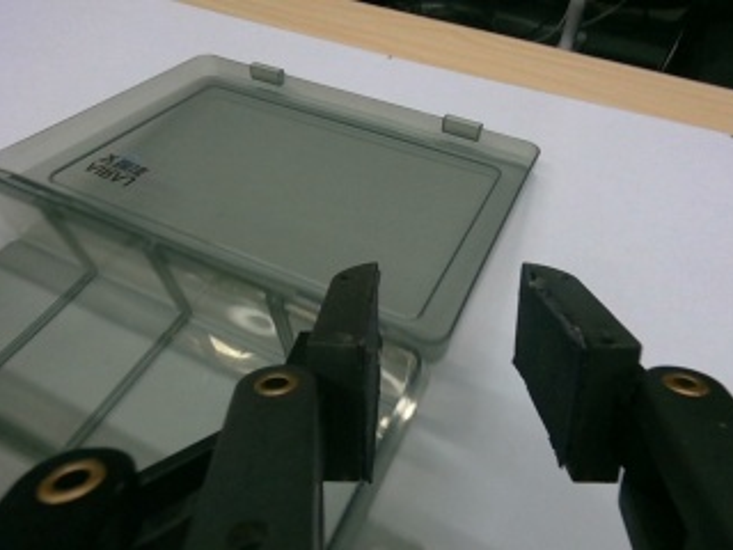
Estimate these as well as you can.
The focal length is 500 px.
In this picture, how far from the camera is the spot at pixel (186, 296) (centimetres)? 18.8 centimetres from the camera.
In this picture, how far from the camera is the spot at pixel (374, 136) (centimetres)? 26.2 centimetres from the camera.
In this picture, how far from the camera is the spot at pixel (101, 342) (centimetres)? 19.2 centimetres from the camera.
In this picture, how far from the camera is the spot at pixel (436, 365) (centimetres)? 18.0 centimetres from the camera.
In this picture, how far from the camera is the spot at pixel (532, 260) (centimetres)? 20.8 centimetres from the camera.
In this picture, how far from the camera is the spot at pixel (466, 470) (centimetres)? 15.7 centimetres from the camera.
